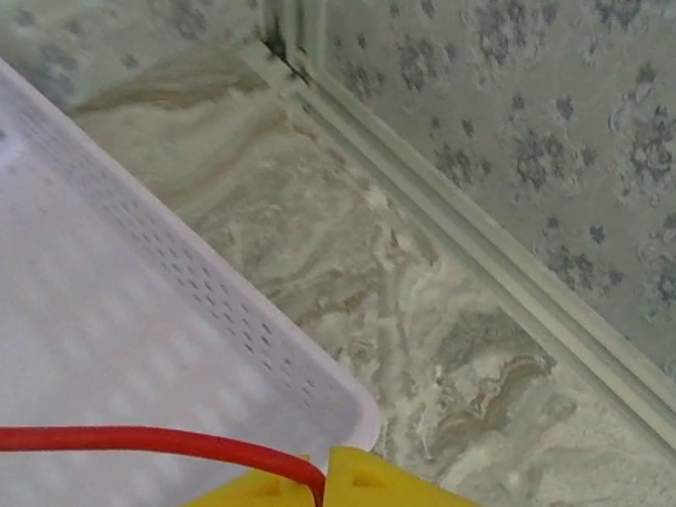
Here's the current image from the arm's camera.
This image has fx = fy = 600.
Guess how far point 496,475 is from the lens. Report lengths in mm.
About 322 millimeters.
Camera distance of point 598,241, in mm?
About 393 millimeters.
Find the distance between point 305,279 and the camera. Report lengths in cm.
About 37.8 centimeters.
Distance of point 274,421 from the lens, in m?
About 0.327 meters.
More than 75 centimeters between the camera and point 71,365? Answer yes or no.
No.
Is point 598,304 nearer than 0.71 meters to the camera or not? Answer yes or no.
Yes.
